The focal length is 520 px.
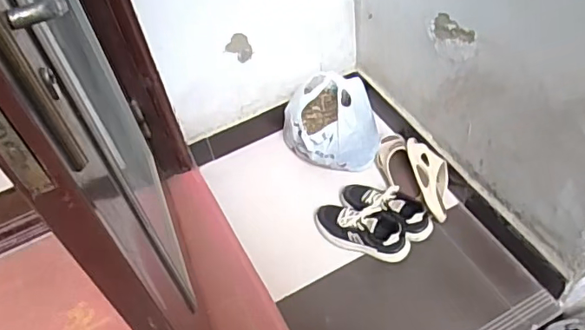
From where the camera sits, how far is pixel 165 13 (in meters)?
1.41

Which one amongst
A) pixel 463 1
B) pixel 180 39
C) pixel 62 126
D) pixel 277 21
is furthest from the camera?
pixel 277 21

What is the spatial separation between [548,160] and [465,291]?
0.47m

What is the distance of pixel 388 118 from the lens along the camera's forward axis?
1832 millimetres

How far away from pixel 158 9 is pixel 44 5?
948 mm

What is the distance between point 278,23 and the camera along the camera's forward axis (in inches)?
64.21

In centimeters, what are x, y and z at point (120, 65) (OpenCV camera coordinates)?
(-47.8, -27.6, 144.7)

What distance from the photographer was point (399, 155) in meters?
1.67

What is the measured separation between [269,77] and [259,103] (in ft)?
0.34

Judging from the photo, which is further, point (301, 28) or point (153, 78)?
point (301, 28)

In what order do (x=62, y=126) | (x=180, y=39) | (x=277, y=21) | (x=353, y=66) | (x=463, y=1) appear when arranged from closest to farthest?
1. (x=62, y=126)
2. (x=463, y=1)
3. (x=180, y=39)
4. (x=277, y=21)
5. (x=353, y=66)

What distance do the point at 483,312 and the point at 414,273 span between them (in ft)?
0.69

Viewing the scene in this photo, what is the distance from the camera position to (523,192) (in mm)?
1349

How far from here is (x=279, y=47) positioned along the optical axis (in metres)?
1.69

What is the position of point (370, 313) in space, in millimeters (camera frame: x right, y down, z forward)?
(222, 425, 1489)

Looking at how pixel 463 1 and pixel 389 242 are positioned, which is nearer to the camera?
pixel 463 1

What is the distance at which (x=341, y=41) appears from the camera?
1777mm

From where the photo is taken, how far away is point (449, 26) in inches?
50.60

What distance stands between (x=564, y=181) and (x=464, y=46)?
1.301 feet

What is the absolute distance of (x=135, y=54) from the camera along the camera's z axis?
1431 millimetres

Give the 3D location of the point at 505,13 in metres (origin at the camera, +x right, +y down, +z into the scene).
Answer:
(0.470, -0.334, 1.152)

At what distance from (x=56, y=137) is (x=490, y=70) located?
1035mm

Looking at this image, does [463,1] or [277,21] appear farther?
[277,21]
